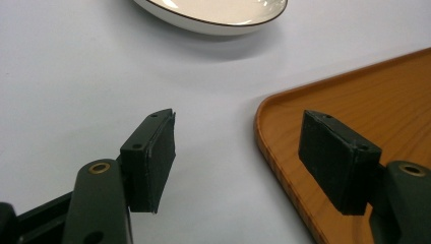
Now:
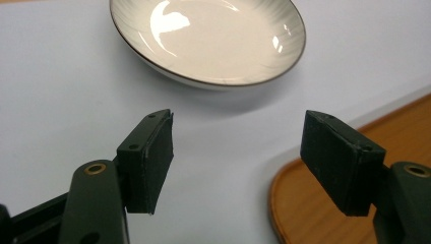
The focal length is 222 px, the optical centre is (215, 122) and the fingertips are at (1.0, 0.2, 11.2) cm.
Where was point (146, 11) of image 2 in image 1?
out of view
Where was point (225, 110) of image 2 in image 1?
[216, 56]
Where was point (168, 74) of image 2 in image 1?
[163, 16]
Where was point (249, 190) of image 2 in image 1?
[236, 121]
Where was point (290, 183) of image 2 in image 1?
[272, 117]
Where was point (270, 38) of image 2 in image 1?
out of view
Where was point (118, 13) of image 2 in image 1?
out of view
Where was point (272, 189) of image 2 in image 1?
[257, 124]
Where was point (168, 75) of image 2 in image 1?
[163, 18]
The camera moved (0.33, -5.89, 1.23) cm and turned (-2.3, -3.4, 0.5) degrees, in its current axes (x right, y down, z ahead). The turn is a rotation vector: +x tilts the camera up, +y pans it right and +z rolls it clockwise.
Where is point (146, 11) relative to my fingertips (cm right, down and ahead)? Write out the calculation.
Match in image 1: out of view, so can't triangulate
Depth by eye ≈ 22.2 cm
Right of the camera = (x - centre x) · depth / focal length = (146 - 215) · 22.2 / 222 = -6.9 cm
Down from the camera = (y - centre y) · depth / focal length = (11 - 122) · 22.2 / 222 = -11.1 cm
From the fingertips = (right, down, depth) - fingertips = (-6.9, -11.1, 22.2) - (1.0, 0.2, 11.2) = (-7.9, -11.3, 11.0) cm
Between the fingers? no
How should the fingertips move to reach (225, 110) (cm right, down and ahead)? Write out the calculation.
Match in image 1: (216, 56)
Lens distortion: small
Without the rotation = (216, 56) rotated by (2.3, 3.4, -0.5) degrees = (229, 46)
Disparity in y = 46 - 110 = -64 px
Pixels from centre = 46 - 122 = -76 px
Depth = (focal length · move down - pixels from centre · move ahead) / disparity = (222 · (-5.89) - (-76) · 1.23) / (-64) = (-1307.58 - (-93.48)) / (-64) = -1214.1 / (-64) = 19.0 cm
Right of the camera = (x - centre x) · depth / focal length = (225 - 215) · 19.0 / 222 = 0.9 cm
Down from the camera = (y - centre y) · depth / focal length = (110 - 122) · 19.0 / 222 = -1.0 cm
From the fingertips = (right, down, depth) - fingertips = (0.9, -1.0, 19.0) - (1.0, 0.2, 11.2) = (-0.1, -1.2, 7.8) cm
Between the fingers? no
